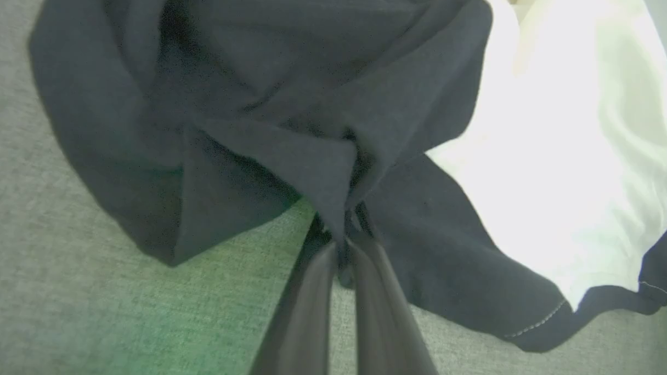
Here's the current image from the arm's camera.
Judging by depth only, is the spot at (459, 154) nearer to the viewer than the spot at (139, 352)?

No

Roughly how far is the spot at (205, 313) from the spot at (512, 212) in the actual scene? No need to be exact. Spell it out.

Seventeen centimetres

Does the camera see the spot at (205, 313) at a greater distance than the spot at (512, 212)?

No

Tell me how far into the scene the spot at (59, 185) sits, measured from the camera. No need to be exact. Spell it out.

Nine centimetres

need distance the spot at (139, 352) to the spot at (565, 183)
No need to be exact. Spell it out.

Twenty-four centimetres

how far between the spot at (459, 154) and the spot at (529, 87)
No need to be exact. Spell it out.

Eight centimetres

